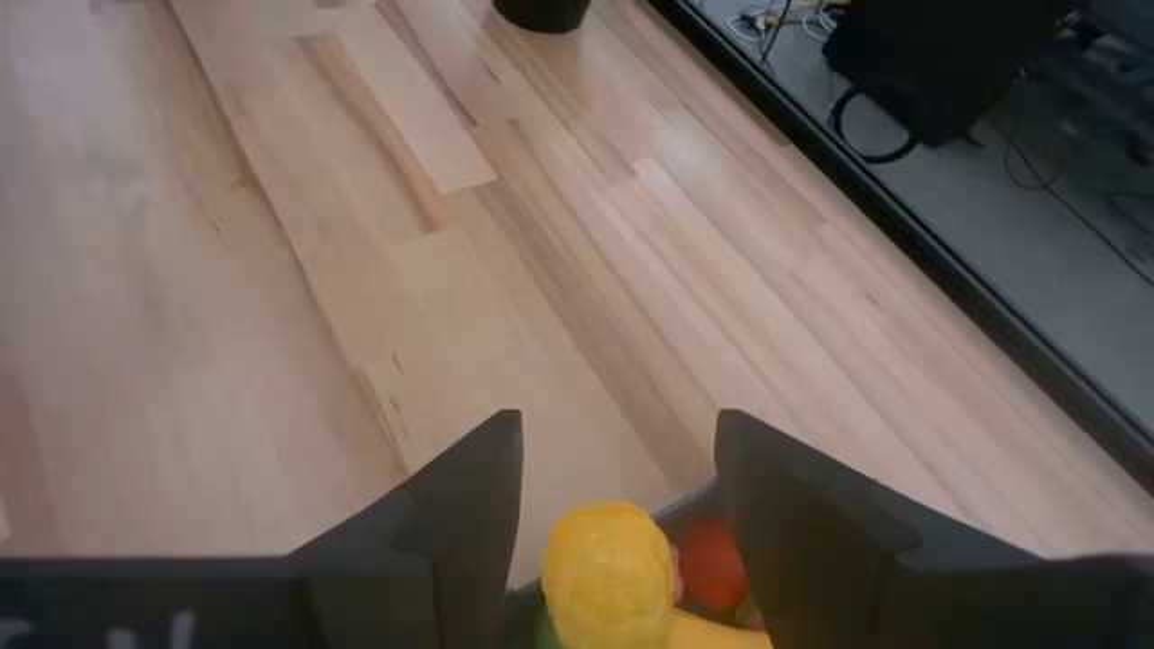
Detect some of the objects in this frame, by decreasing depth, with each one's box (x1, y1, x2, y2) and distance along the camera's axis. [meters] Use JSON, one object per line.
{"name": "black cable", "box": [828, 78, 927, 164], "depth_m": 2.068}
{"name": "red tomato", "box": [678, 519, 748, 613], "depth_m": 0.244}
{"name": "yellow fruit", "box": [543, 501, 674, 649], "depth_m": 0.179}

